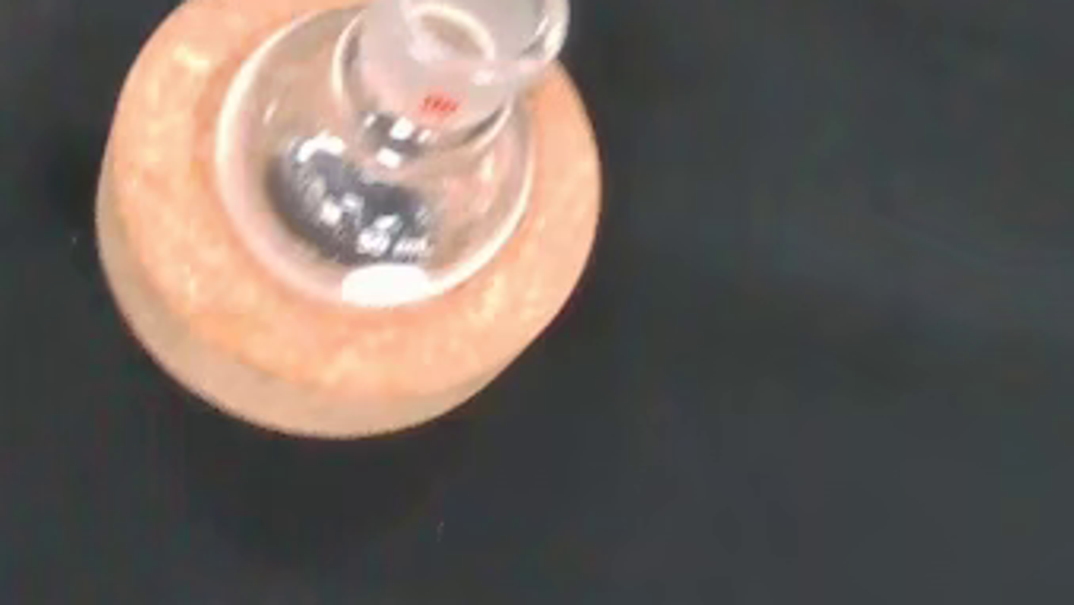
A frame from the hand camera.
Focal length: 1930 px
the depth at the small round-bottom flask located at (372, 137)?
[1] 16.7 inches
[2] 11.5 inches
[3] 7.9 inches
2
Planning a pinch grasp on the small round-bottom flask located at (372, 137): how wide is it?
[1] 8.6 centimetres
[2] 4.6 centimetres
2
